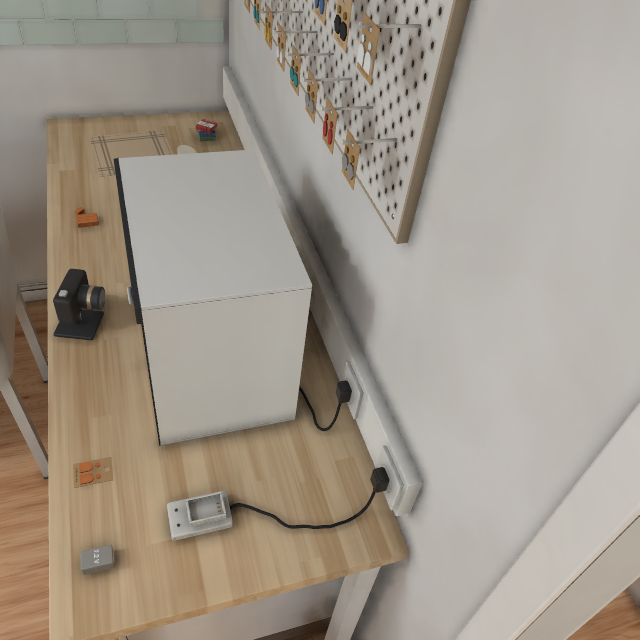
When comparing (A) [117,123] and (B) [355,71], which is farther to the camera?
(A) [117,123]

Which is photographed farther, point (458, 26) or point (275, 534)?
point (275, 534)

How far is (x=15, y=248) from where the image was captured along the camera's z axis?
237.1 centimetres

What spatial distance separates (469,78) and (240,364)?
0.627 metres

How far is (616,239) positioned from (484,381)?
0.296 metres

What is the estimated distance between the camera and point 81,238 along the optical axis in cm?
164.3

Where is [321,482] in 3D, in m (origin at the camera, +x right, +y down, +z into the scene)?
(0.003, 0.320, 1.204)

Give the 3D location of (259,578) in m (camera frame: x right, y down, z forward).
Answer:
(-0.105, 0.448, 1.061)

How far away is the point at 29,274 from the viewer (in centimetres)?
247.4

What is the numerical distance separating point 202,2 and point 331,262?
1.143 m

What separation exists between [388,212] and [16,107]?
1.608 meters

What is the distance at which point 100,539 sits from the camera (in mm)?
1080

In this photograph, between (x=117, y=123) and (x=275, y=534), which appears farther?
(x=117, y=123)

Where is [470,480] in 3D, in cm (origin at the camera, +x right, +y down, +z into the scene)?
(21.4, 22.8, 86.8)

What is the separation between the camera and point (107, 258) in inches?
62.91

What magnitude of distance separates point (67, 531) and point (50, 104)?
1.511 metres

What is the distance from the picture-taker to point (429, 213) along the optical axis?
2.863ft

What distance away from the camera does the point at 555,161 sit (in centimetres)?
60.6

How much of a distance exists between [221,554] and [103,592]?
20.1cm

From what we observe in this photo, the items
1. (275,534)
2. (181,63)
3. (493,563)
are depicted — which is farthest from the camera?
(181,63)

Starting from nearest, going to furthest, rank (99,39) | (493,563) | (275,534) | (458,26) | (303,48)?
1. (458,26)
2. (493,563)
3. (275,534)
4. (303,48)
5. (99,39)

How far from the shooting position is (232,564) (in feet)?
3.520

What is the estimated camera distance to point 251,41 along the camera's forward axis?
1752 mm
